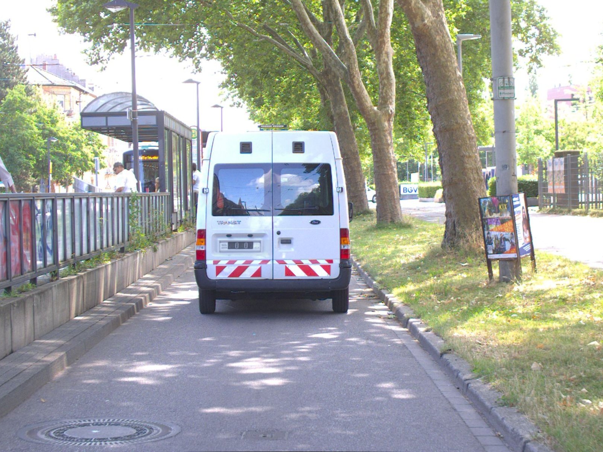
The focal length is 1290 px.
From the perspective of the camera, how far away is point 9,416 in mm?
8621

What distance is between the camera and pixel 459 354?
1152 cm

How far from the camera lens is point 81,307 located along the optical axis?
564 inches

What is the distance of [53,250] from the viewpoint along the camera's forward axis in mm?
13568

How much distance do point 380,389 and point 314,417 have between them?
1422 mm

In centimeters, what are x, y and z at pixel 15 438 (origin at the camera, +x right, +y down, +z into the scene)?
(-179, 132, 806)

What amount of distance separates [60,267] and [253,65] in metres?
39.6

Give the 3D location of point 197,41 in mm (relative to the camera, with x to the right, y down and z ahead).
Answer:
(-3443, -6094, 42762)

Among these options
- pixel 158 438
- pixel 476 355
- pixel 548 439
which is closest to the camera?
pixel 548 439

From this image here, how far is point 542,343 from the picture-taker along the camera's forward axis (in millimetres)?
11685

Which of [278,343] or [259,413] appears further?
[278,343]

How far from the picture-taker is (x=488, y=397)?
30.8 feet

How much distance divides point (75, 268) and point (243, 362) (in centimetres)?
417

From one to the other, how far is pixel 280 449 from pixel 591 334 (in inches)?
212

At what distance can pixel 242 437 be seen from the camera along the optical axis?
8206 mm

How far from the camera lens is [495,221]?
18062mm

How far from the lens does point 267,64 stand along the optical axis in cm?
5623

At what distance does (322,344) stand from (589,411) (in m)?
5.14

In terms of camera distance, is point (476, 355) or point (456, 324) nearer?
point (476, 355)

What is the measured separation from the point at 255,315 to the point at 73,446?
8.28 meters

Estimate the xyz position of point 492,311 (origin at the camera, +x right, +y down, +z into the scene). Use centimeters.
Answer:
(217, 97, 1472)

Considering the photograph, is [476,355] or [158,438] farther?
[476,355]

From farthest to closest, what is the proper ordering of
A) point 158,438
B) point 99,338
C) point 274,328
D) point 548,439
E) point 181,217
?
point 181,217
point 274,328
point 99,338
point 158,438
point 548,439
